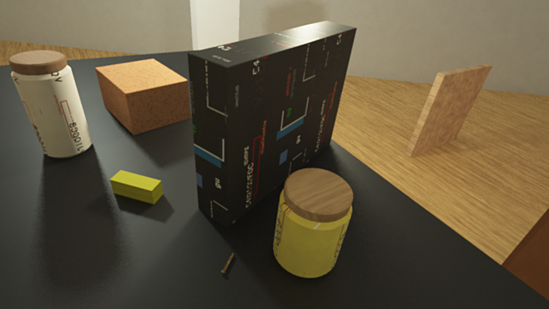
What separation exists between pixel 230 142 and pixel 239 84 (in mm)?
62

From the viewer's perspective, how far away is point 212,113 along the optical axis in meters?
0.311

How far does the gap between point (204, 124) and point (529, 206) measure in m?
1.978

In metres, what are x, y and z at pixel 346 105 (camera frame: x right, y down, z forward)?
(0.589, -0.399, 2.494)

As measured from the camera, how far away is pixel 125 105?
52.2 centimetres

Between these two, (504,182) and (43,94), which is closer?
(43,94)

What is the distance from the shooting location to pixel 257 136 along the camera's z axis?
0.359 m

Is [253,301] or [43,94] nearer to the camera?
[253,301]

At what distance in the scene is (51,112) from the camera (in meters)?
0.429

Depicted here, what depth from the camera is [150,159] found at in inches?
19.53

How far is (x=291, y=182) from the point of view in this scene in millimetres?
317

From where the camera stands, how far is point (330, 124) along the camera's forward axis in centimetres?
54.5

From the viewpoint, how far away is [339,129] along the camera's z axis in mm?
2157

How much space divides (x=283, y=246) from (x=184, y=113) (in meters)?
0.376

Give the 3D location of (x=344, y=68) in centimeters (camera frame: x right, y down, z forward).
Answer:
(11.3, -13.9, 49.2)

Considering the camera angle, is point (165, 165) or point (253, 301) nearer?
point (253, 301)

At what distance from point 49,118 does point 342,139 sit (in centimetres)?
178.8
